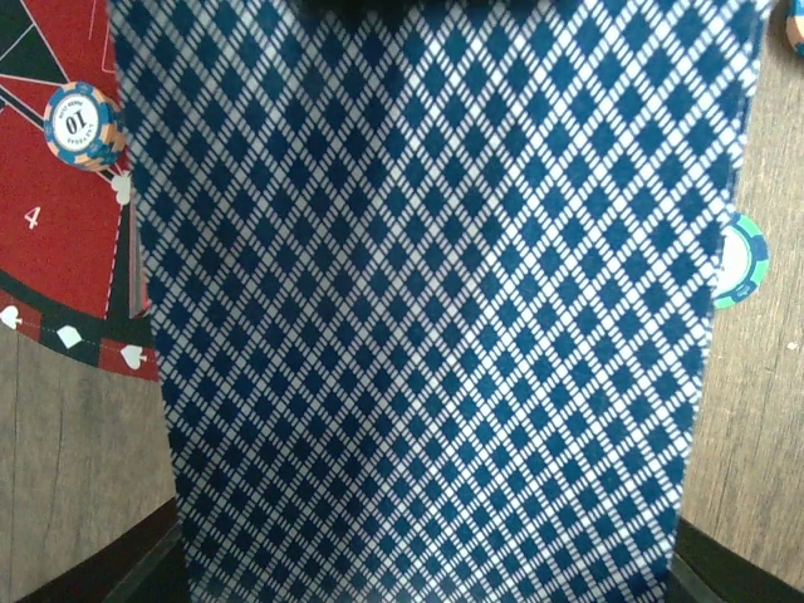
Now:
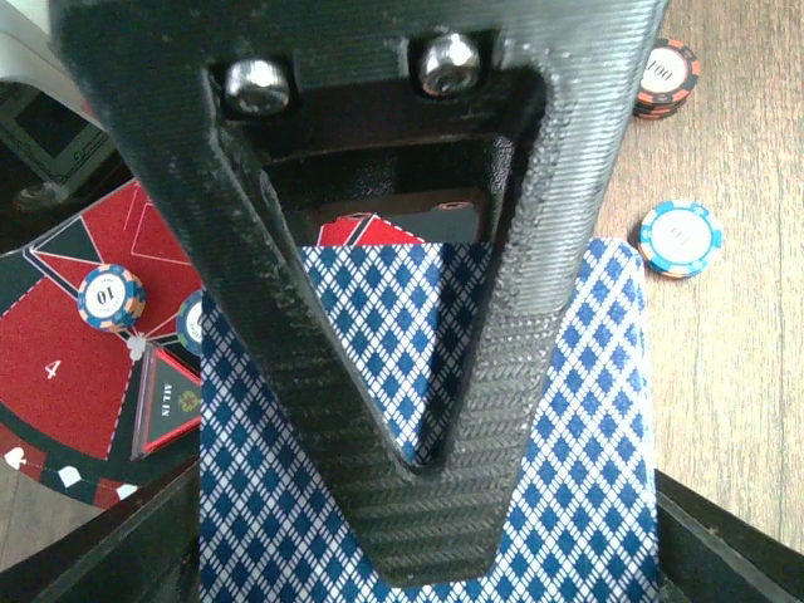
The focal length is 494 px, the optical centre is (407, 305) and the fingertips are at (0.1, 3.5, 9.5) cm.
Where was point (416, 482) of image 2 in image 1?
out of view
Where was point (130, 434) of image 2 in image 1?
[126, 289]
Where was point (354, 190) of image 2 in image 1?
out of view
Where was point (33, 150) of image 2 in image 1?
out of view
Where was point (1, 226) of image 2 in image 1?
out of view
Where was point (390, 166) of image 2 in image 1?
out of view
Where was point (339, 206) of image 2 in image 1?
out of view
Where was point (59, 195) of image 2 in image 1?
out of view
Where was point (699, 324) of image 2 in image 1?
out of view
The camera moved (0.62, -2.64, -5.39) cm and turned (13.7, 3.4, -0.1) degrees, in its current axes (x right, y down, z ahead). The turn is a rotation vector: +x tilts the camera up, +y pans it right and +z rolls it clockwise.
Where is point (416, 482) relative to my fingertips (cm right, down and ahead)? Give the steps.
Same point in image 1: out of view, so can't triangulate
Depth ≈ 5.9 cm
Right of the camera = (x − centre x) × depth / focal length = (416 − 407) × 5.9 / 494 = 0.1 cm
Down from the camera = (y − centre y) × depth / focal length = (482 − 305) × 5.9 / 494 = 2.1 cm
Offset = (right, down, depth) − fingertips = (0.1, 2.1, 5.9) − (0.1, 3.5, 9.5) = (0.0, -1.4, -3.6) cm
Would closing now pinch that exact spot? no
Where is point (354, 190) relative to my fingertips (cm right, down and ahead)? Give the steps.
Same point in image 1: out of view, so can't triangulate
Depth ≈ 9.8 cm
Right of the camera = (x − centre x) × depth / focal length = (354 − 407) × 9.8 / 494 = -1.1 cm
Down from the camera = (y − centre y) × depth / focal length = (190 − 305) × 9.8 / 494 = -2.3 cm
Offset = (right, down, depth) − fingertips = (-1.1, -2.3, 9.8) − (0.1, 3.5, 9.5) = (-1.2, -5.8, 0.3) cm
Would closing now pinch that exact spot? no
